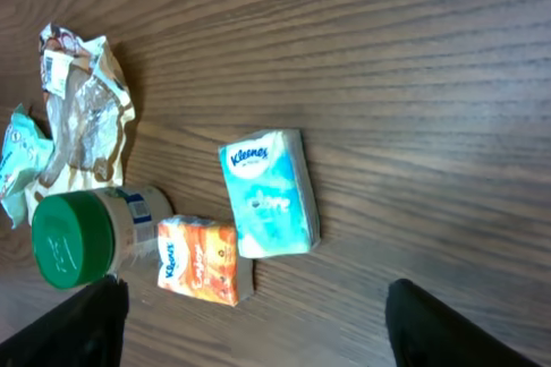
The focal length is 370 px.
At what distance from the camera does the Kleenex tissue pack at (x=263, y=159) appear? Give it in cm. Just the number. 22.1
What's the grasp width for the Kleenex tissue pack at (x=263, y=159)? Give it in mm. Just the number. 51
